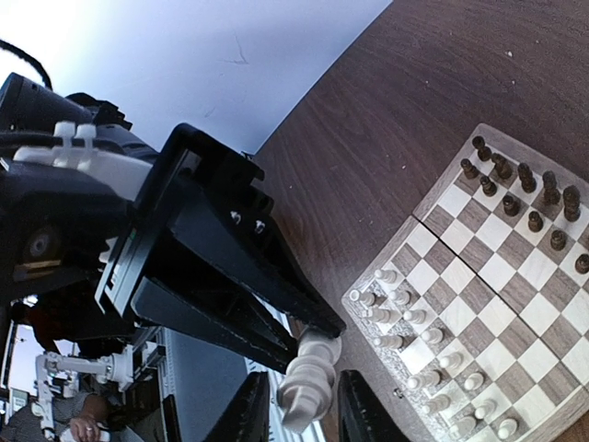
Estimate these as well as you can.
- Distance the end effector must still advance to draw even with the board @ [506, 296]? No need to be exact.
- Approx. 13 cm.
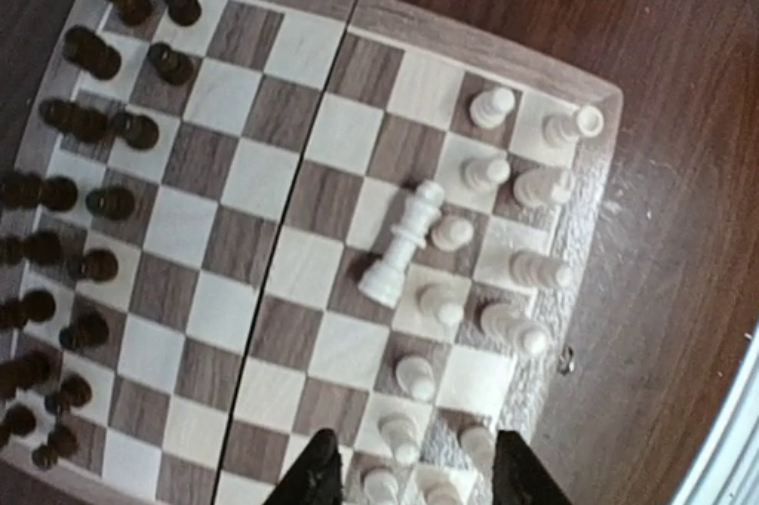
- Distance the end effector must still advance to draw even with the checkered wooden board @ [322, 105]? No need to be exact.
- Approx. 15 cm.
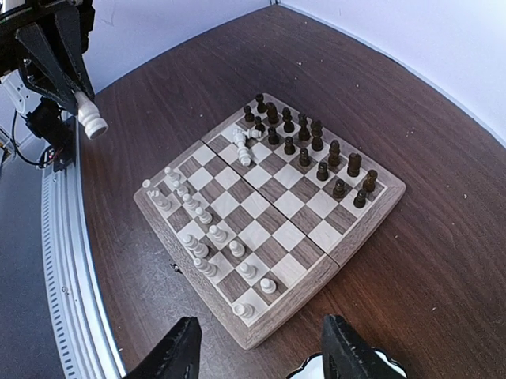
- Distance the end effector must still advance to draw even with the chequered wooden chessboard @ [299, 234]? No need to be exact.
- Approx. 20 cm.
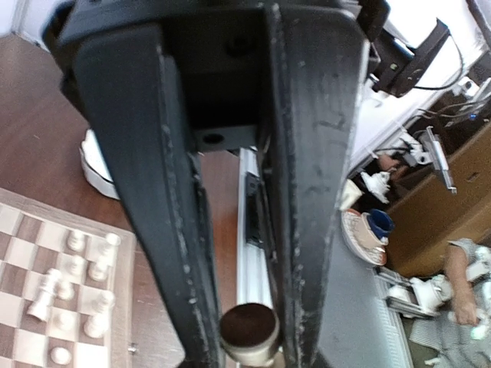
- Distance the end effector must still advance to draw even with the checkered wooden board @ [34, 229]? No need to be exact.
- Approx. 11 cm.
